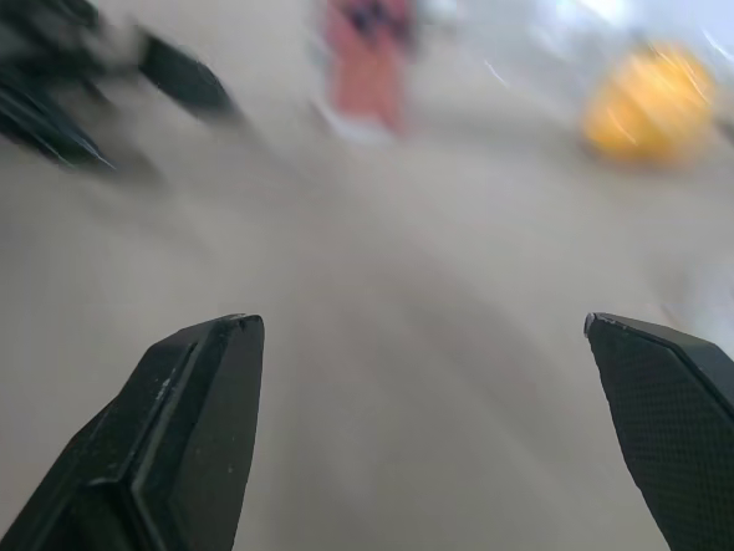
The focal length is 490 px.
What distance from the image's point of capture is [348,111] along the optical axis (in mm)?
323

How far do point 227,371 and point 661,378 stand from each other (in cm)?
6.8

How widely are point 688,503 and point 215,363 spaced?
0.235 feet

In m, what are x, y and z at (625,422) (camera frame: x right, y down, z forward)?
(0.047, 0.027, 0.086)

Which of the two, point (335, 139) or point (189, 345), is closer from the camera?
point (189, 345)

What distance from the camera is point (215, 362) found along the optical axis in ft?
0.238

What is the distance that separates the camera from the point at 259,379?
0.099 meters

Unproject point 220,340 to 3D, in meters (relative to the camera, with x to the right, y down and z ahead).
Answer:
(-0.023, 0.010, 0.077)

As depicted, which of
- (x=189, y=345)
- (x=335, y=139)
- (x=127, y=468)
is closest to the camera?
(x=127, y=468)

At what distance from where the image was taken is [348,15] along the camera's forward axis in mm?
290

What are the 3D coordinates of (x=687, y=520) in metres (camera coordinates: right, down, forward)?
(0.046, 0.035, 0.067)

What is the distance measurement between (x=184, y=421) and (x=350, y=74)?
11.39 inches

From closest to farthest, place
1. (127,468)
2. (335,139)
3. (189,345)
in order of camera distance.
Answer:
1. (127,468)
2. (189,345)
3. (335,139)

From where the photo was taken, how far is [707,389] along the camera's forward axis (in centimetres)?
6.5

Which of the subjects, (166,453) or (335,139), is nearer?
(166,453)

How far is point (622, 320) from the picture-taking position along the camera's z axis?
91 millimetres

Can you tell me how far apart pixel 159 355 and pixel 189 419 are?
1.4 centimetres

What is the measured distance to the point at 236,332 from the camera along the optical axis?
0.084m

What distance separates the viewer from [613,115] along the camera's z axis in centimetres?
37.1

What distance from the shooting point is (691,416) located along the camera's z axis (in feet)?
0.219

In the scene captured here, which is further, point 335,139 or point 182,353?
point 335,139

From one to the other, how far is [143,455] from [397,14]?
0.307 metres
